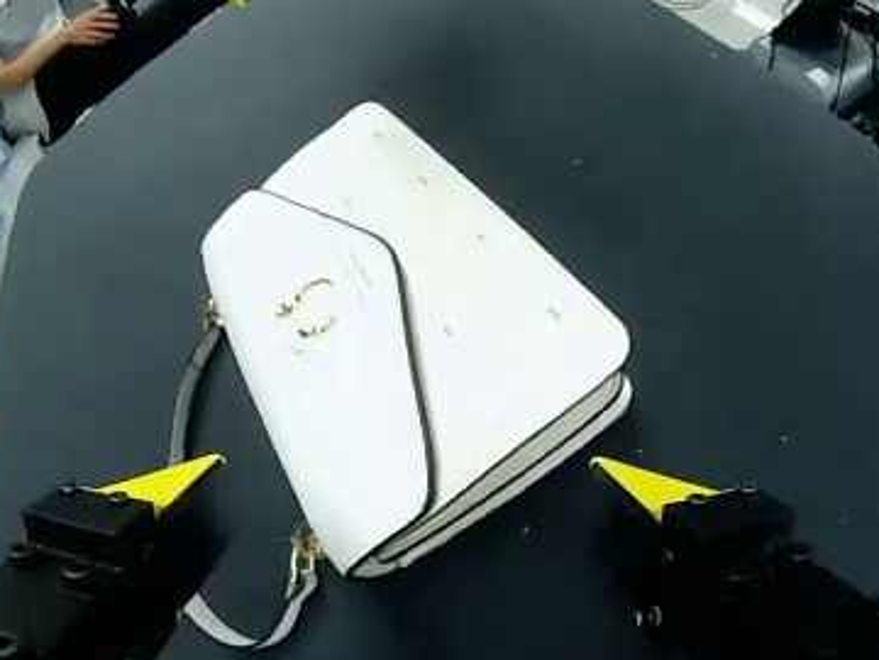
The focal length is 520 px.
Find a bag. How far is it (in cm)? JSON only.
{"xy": [433, 331], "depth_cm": 18.5}
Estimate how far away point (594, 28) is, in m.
0.333
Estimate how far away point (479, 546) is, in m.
0.192
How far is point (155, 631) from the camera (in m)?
0.064
